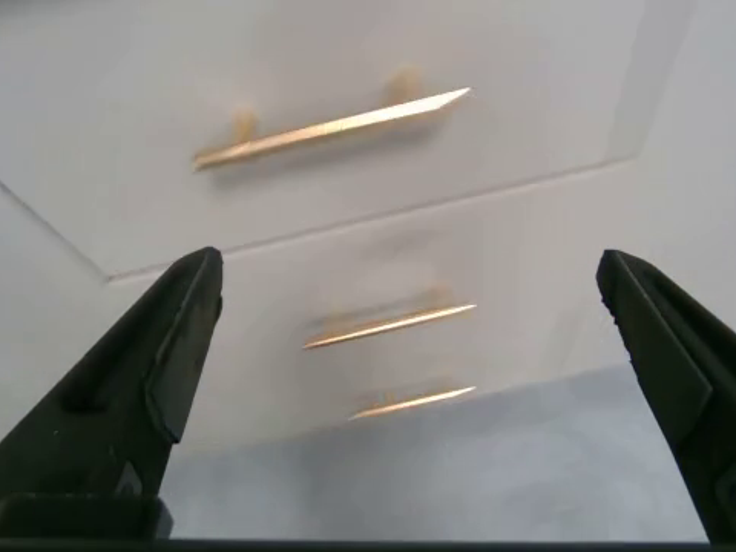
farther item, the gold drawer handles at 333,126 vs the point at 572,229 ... The point at 572,229
